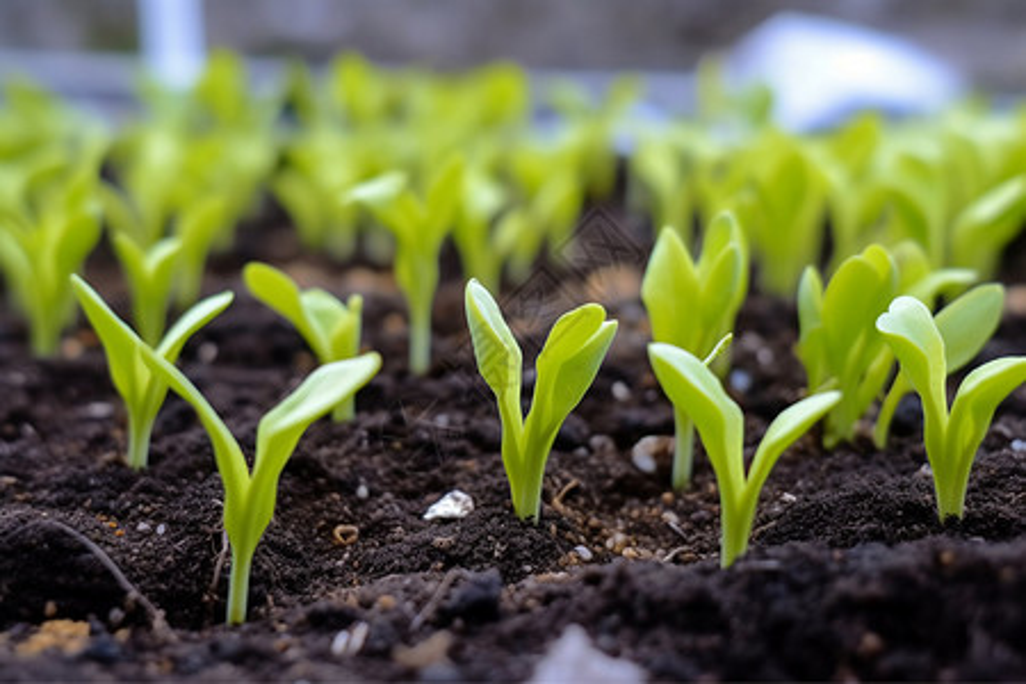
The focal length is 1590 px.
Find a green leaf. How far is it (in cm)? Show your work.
Location: (217, 438)
Opposite edges: (144, 345), (245, 532)
Span in pixels = √((245 − 144)² + (532 − 345)²) = 213 px
Real span ≈ 3.3 cm
Depth = focal length × real span ÷ span in pixels = 1590 × 3.3 ÷ 213 = 24.6 cm
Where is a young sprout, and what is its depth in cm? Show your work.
Location: (694, 306)
Opposite edges: (673, 486), (719, 215)
Span in pixels = √((719 − 673)² + (486 − 215)²) = 275 px
Real span ≈ 4.9 cm
Depth = focal length × real span ÷ span in pixels = 1590 × 4.9 ÷ 275 = 28.3 cm
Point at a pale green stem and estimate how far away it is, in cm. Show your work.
Location: (682, 450)
Opposite edges: (680, 491), (682, 411)
Span in pixels = √((682 − 680)² + (491 − 411)²) = 80 px
Real span ≈ 1.5 cm
Depth = focal length × real span ÷ span in pixels = 1590 × 1.5 ÷ 80 = 29.8 cm
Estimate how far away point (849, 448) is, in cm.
30.1
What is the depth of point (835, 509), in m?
0.266
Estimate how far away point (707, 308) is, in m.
0.285
